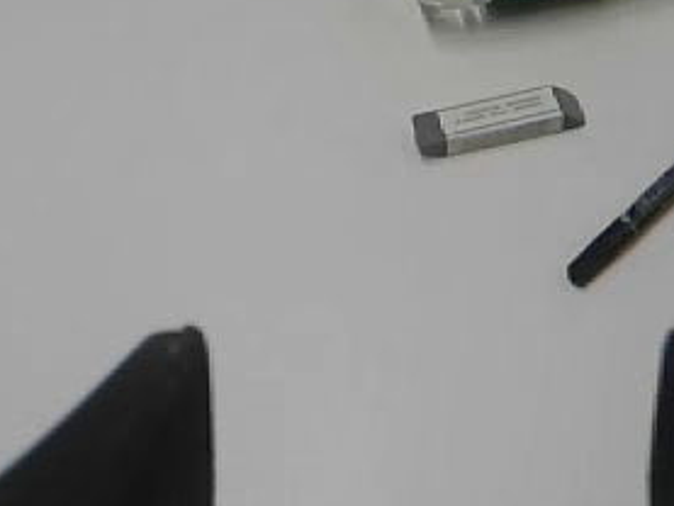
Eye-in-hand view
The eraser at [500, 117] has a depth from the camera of 17.3 inches.
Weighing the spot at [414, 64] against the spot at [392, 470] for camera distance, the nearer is the spot at [392, 470].
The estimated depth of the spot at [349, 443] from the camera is 15.1 inches.
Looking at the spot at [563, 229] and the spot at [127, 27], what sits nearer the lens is the spot at [563, 229].
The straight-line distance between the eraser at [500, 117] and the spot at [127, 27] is 6.3 inches.
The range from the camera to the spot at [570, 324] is 15.7 inches.
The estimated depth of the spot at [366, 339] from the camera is 15.9 inches.
